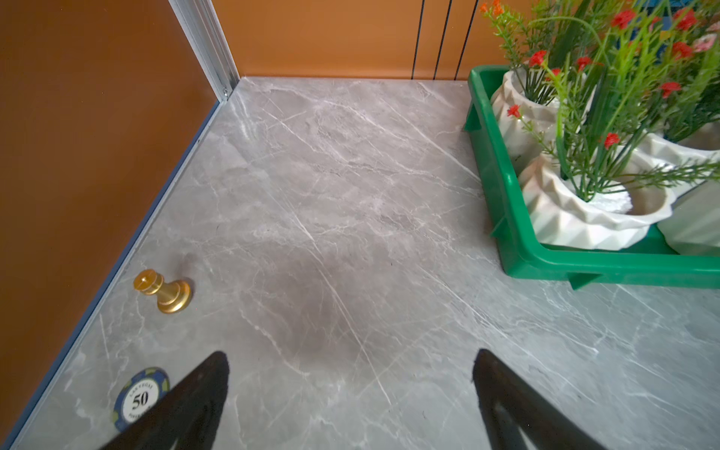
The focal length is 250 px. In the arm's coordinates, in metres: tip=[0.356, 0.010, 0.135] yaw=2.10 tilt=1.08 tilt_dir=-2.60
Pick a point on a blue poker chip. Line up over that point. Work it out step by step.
Blue poker chip: pixel (141, 396)
Spot straight below the gripper: (357, 388)
Error right in the picture ≈ -0.170 m
Error up in the picture ≈ -0.004 m
Picture right, in the arm's axes = (cos(yaw), sin(yaw)) = (cos(2.10), sin(2.10)) = (-0.505, 0.863)
Picture up, in the arm's axes = (-sin(yaw), cos(yaw)) = (-0.863, -0.505)
Move = error right × picture right + error up × picture up = -0.170 × (-0.505, 0.863) + (-0.004) × (-0.863, -0.505) = (0.089, -0.145) m
New position = tip + move = (0.356, 0.010) + (0.089, -0.145) = (0.445, -0.135) m
Length of the move = √(0.089² + (-0.145)²) = 0.170 m
Lined up to begin with (within 0.02 m)? 0.170 ≥ 0.02, so no
